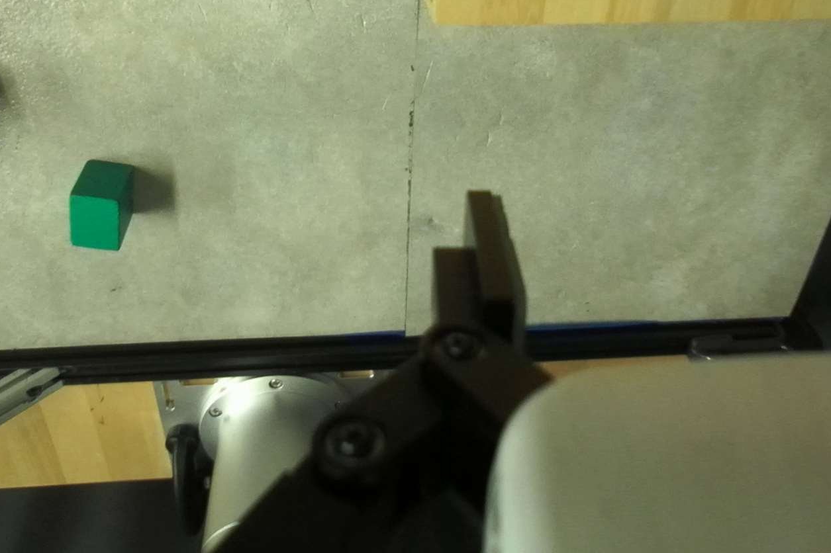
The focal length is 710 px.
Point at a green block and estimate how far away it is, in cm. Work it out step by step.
Location: (104, 184)
Endpoints: (98, 248), (103, 162)
Span in the image = √((103 − 98)² + (248 − 162)²) = 86 px
Actual span ≈ 5.3 cm
Distance from the camera = focal length × actual span ÷ span in the image = 710 × 5.3 ÷ 86 = 43.8 cm
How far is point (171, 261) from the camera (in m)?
0.479
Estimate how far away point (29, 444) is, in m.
0.562
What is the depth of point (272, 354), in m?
0.521
